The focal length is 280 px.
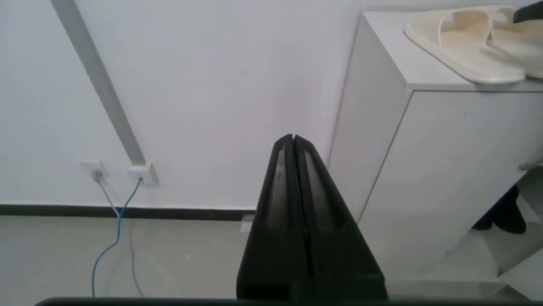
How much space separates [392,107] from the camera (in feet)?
1.206

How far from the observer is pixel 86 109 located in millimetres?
649

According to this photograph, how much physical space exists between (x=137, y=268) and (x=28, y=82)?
58.5 centimetres

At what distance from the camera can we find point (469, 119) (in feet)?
1.166

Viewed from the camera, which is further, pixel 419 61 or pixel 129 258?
pixel 129 258

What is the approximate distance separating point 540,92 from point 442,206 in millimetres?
240

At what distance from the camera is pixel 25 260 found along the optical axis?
87.2 cm

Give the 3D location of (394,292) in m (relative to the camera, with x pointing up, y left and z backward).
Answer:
(-0.403, -0.373, -0.822)

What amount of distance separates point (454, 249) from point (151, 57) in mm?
927

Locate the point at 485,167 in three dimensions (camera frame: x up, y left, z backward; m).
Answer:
(-0.015, -0.333, -0.424)

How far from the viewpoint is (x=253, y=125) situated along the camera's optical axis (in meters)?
0.685

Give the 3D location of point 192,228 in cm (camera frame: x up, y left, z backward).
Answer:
(-23.9, 26.3, -93.9)

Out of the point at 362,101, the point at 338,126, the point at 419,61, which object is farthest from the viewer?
the point at 338,126

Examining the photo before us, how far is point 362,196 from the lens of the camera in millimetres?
494

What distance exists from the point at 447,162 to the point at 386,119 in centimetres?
12.3

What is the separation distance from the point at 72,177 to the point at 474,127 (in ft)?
3.212

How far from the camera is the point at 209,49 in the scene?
0.555 m

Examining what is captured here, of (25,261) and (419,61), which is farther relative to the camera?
(25,261)

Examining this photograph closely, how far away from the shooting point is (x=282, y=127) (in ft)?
2.260

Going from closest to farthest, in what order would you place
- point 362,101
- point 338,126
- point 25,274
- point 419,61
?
1. point 419,61
2. point 362,101
3. point 338,126
4. point 25,274

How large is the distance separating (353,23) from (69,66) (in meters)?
0.581

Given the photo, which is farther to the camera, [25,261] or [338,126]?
[25,261]

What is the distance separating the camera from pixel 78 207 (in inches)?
36.05
